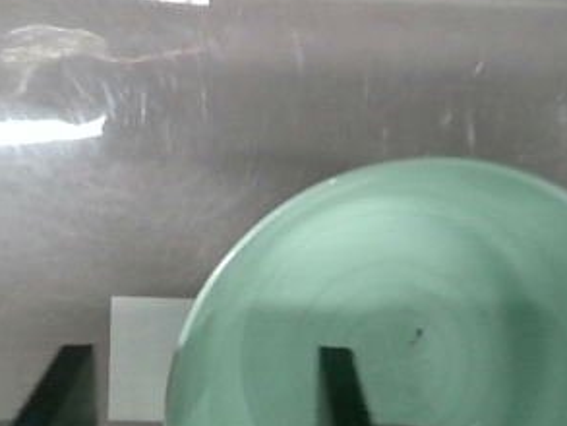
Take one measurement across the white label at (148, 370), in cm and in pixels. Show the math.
Actual size ~ 3.6 cm
Endpoints: (146, 423), (152, 297)
Size in the image = sqrt((152 - 146)**2 + (423 - 297)**2) = 126 px
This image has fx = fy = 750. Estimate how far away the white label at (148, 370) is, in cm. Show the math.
Distance = focal length * actual size / size in the image = 750 * 3.6 / 126 = 21.4 cm
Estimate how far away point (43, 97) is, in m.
0.209
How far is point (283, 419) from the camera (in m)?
0.211
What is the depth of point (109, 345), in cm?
21.0
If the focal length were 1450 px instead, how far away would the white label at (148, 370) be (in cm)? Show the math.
Distance = focal length * actual size / size in the image = 1450 * 3.6 / 126 = 41.4 cm
